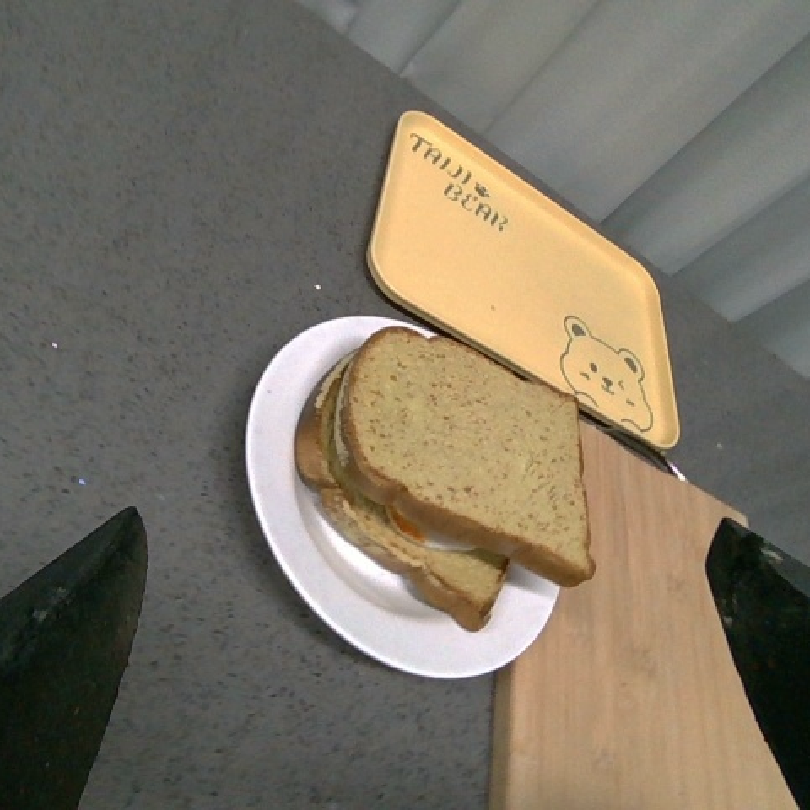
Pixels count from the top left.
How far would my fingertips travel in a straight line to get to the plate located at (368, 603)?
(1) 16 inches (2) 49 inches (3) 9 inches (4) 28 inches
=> 3
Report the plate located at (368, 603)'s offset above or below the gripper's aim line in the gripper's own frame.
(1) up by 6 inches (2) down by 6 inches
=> 2
